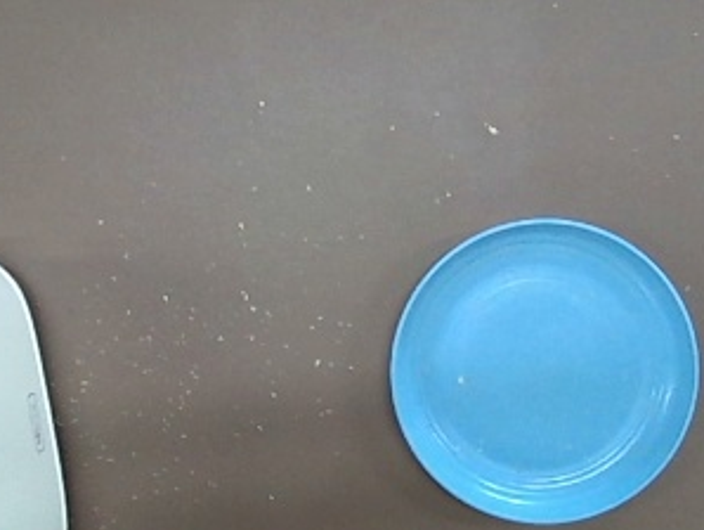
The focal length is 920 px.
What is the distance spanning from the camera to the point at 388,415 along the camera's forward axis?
2.038ft

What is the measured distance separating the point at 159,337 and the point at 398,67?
0.241 m

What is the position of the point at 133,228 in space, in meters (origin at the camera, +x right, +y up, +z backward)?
(-0.148, 0.025, -0.611)

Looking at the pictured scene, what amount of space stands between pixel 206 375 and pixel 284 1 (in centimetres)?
25.6

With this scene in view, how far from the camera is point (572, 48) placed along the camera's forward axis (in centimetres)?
61.1

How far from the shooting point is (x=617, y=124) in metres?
0.614

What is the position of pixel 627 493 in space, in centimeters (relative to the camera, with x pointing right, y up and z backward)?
(17.7, -14.7, -60.3)

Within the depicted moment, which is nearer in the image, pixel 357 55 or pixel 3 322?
pixel 3 322

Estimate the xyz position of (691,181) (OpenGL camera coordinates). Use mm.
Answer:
(225, 57, -617)

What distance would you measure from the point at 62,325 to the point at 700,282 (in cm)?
42.9

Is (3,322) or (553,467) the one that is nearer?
(3,322)

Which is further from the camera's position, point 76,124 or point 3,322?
point 76,124

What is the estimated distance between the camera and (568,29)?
24.03 inches

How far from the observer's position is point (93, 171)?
0.608 m

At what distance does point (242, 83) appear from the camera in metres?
0.608

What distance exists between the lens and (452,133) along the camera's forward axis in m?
0.612

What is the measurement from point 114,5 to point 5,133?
0.113m

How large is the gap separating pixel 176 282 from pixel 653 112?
0.339m

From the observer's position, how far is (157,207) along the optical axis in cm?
61.1

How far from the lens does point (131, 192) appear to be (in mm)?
610

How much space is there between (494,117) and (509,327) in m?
0.140
